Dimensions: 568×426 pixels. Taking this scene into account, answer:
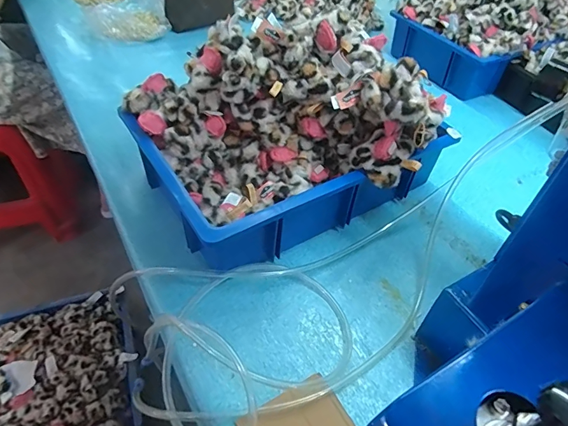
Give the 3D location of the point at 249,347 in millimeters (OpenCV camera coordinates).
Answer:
(-39, 158, 481)

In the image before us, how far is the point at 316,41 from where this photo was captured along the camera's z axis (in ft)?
1.793

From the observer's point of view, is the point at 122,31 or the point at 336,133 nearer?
the point at 336,133

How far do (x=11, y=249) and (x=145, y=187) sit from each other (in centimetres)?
121.3

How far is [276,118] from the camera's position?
0.586 meters

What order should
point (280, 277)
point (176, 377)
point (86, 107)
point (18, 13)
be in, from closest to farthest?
point (176, 377) → point (280, 277) → point (86, 107) → point (18, 13)

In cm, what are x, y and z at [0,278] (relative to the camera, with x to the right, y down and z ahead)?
(-93.4, 21.6, 141.6)

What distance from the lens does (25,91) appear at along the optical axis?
47.46 inches

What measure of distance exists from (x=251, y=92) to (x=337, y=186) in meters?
0.171

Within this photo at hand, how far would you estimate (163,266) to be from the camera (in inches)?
21.76

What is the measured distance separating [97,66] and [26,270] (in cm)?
80.4

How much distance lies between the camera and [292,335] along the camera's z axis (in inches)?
19.53

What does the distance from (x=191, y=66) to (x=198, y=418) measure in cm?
42.8

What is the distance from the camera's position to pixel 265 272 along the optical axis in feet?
1.800

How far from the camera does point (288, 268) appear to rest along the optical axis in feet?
1.828

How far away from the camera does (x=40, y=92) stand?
1224 millimetres

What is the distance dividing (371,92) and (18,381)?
0.994 meters

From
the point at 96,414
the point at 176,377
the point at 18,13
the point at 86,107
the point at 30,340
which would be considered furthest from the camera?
the point at 18,13

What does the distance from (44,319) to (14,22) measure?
3.289ft

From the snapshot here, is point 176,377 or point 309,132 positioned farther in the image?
point 309,132

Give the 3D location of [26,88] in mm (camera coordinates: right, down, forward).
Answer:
(-736, -360, 1204)

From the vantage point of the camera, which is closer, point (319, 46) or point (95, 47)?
point (319, 46)

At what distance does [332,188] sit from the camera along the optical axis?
519 mm
